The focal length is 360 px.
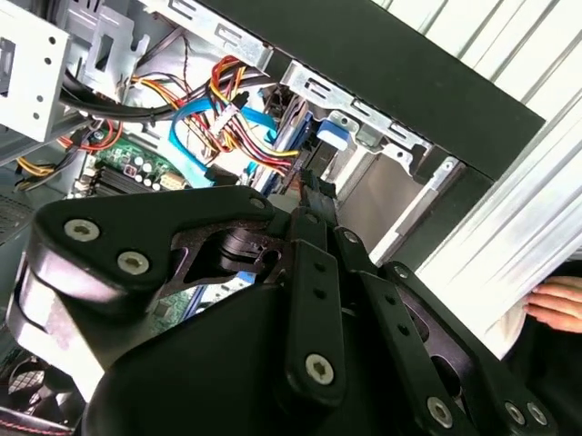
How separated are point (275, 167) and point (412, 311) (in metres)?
0.117

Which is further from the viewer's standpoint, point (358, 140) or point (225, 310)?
point (358, 140)

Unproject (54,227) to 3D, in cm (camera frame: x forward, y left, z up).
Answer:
(6.7, 4.4, -0.2)

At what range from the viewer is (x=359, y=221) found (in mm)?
319

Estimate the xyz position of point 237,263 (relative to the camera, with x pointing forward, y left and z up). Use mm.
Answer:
(112, 16, -15)

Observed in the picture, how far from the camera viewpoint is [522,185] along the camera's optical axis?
375 millimetres

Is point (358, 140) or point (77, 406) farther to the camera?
point (77, 406)

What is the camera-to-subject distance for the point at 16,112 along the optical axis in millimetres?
186

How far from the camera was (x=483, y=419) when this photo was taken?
0.081 meters

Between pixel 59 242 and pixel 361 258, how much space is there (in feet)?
0.288

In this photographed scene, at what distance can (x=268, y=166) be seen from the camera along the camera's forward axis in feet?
0.655

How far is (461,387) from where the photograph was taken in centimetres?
9.2

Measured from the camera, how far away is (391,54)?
0.161 metres

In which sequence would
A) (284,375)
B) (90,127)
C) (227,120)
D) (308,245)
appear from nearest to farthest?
(284,375), (308,245), (227,120), (90,127)

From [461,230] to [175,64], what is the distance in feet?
1.121

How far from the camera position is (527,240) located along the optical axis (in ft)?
1.333

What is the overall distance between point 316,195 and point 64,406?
1.176 feet

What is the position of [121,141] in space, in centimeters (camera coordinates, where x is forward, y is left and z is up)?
(34.4, 16.2, 7.2)

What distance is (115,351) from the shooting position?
64 millimetres

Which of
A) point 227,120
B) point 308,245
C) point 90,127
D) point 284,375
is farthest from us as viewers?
point 90,127

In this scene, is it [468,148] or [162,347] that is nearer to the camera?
[162,347]

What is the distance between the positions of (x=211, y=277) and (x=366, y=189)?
25.6 cm

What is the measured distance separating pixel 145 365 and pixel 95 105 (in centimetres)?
25.0
